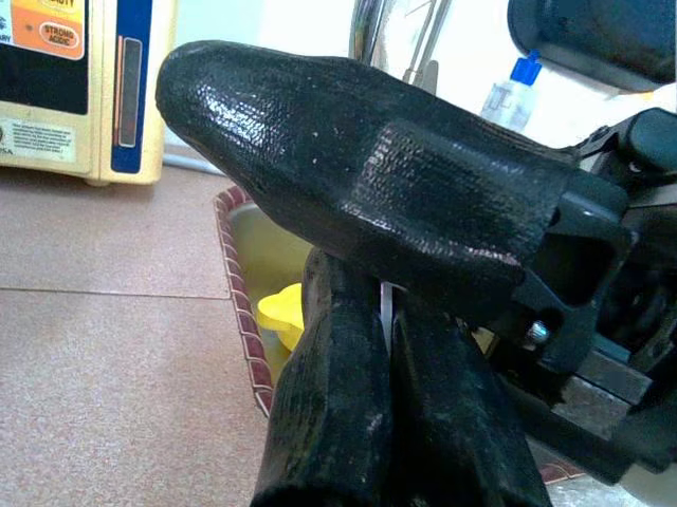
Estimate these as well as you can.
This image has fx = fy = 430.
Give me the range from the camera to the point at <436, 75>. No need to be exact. ~18 inches.
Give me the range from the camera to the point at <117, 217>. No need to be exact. ~12 inches.
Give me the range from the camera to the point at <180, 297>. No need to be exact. ~10 inches.
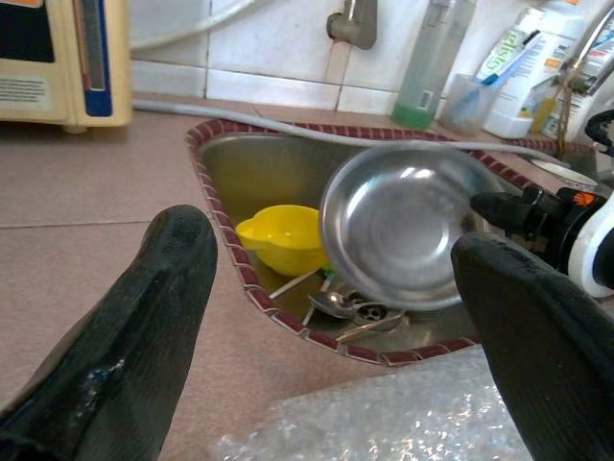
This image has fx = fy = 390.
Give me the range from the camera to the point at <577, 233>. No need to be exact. ~10 inches.
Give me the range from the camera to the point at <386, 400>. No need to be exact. ~5 inches.
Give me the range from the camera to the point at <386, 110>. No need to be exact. ~24 inches.
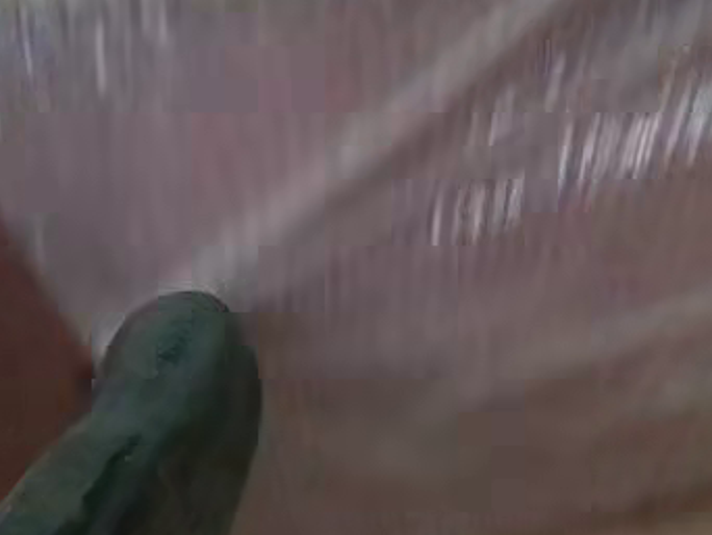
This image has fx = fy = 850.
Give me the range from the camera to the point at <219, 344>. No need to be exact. ~4 inches.
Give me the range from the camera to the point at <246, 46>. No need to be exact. ~12 inches.
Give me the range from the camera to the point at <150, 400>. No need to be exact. ~3 inches.
